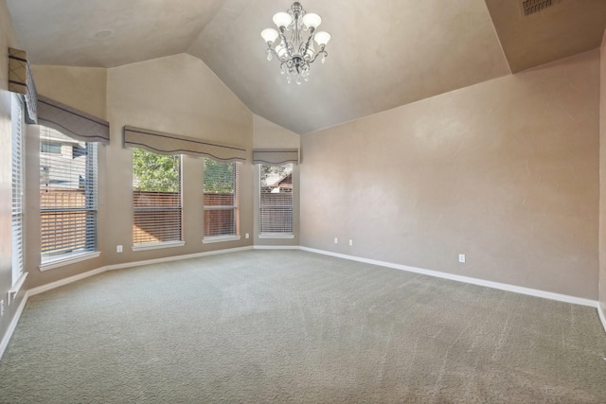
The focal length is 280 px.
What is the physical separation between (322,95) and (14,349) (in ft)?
16.3

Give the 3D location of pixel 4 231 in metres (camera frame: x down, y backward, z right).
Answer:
(0.24, -2.32, -2.49)

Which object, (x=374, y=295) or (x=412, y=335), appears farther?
(x=374, y=295)

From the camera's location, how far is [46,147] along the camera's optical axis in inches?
147

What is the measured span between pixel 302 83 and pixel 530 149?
11.5 ft

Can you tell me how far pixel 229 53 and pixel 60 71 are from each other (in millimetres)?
2511

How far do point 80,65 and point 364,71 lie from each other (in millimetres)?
4182

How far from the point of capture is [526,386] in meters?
1.77

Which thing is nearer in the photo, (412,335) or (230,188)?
(412,335)

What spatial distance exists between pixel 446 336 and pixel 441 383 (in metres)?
0.72

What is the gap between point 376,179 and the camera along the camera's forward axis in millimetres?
5094

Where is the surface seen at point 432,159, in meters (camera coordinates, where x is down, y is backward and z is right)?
(-0.66, -4.33, 2.01)

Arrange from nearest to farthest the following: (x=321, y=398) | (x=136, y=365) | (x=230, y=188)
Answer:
(x=321, y=398), (x=136, y=365), (x=230, y=188)

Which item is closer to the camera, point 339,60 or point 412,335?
point 412,335

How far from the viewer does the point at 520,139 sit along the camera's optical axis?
3510 millimetres

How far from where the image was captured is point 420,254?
446cm

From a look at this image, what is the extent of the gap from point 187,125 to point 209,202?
1.60m

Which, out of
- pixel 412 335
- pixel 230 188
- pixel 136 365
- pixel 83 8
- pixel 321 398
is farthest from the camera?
pixel 230 188

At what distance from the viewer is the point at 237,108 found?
625 cm

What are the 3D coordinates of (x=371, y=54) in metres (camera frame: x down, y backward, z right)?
(-2.09, -3.94, 0.97)

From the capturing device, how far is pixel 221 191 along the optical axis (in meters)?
6.11

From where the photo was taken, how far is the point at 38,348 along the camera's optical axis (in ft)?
7.22

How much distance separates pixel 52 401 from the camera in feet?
5.34
